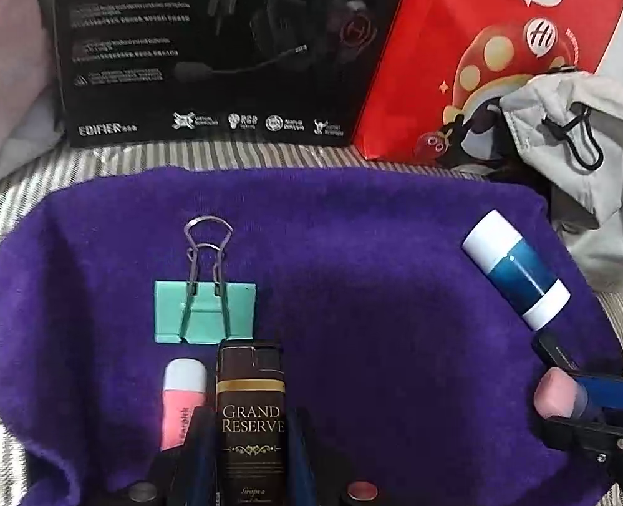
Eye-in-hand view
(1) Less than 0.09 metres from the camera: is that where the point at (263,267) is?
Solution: nope
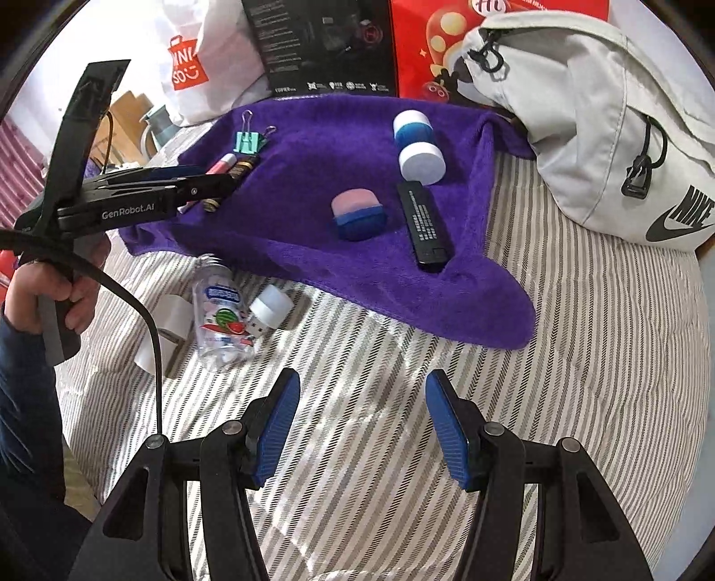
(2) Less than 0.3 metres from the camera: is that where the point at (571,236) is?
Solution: yep
